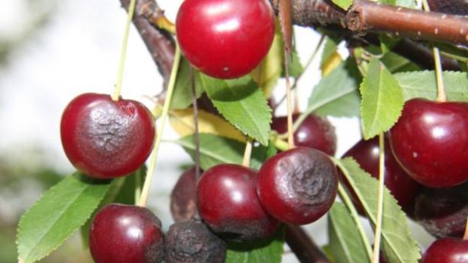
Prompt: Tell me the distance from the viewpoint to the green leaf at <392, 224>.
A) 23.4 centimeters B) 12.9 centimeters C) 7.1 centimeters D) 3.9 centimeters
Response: A

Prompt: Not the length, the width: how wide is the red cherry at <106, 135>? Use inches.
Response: 0.8 inches

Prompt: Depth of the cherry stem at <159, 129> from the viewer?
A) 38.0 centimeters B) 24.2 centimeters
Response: B

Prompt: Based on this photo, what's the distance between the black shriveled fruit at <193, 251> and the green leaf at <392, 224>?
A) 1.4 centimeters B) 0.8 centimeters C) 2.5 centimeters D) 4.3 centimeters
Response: D

